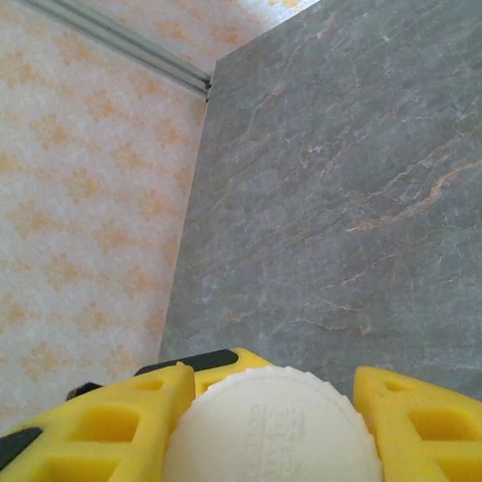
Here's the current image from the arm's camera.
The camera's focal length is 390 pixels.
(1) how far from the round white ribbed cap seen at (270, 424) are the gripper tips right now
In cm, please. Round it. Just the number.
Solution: 2
